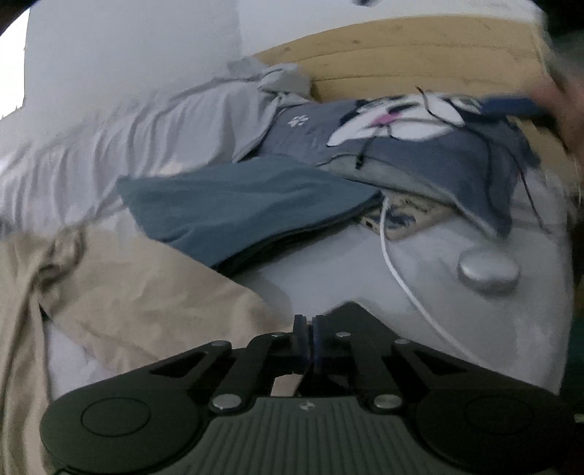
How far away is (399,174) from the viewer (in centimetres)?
34.4

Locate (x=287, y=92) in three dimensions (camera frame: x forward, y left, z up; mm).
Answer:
(726, 60, 496)

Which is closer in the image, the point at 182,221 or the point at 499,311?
the point at 499,311

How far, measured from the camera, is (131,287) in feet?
0.71

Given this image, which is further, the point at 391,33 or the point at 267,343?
the point at 391,33

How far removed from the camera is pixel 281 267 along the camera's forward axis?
0.828 feet

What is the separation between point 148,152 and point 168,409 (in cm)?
74.4

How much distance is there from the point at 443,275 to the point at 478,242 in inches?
3.51

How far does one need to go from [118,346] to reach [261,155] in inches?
24.28

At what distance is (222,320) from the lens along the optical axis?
180mm

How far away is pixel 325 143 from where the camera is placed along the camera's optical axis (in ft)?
1.68

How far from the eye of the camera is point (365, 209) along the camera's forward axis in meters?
0.33

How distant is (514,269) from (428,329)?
0.365ft

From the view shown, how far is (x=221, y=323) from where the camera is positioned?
179mm

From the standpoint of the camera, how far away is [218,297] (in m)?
0.19

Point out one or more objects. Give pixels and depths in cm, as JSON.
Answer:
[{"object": "phone case", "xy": [398, 220], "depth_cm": 30.8}, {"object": "pillow", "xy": [420, 160], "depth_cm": 31.1}]

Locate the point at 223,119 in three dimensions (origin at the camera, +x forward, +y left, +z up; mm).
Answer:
(652, 225, 369)

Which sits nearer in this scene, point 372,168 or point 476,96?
point 372,168
